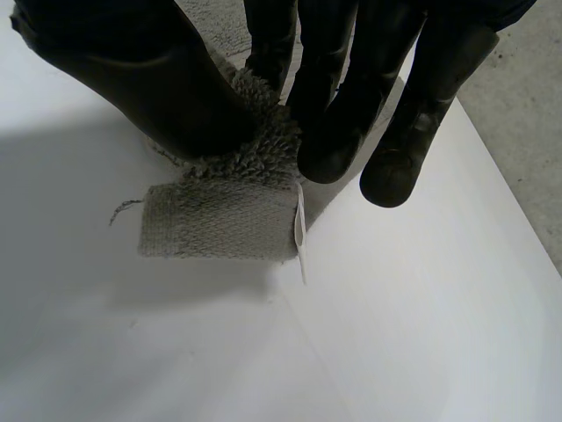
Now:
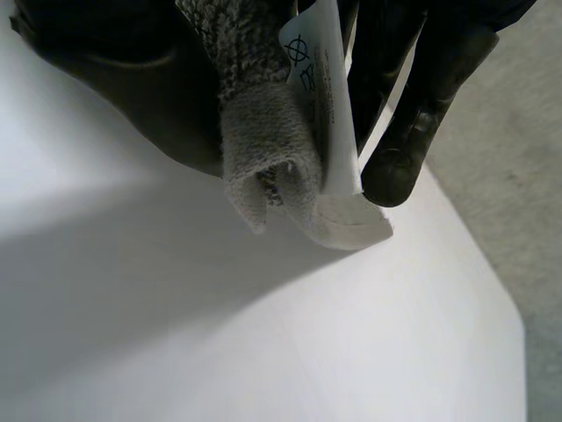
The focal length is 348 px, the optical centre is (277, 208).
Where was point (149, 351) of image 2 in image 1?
out of view
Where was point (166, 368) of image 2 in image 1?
out of view
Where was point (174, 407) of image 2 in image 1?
out of view
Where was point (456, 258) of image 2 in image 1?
[518, 258]
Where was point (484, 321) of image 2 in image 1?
[549, 333]
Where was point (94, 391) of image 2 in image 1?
out of view
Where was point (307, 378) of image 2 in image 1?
out of view
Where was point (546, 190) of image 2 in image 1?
out of view
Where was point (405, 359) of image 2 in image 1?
[473, 403]
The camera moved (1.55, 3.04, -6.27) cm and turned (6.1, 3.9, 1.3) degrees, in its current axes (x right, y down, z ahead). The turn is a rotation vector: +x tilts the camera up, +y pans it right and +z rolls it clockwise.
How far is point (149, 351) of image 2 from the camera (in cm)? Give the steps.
Same point in image 1: out of view, so can't triangulate
Depth by eye ≈ 16.0 cm
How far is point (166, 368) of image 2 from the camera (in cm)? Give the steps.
Same point in image 1: out of view, so can't triangulate
Depth by eye ≈ 16.1 cm
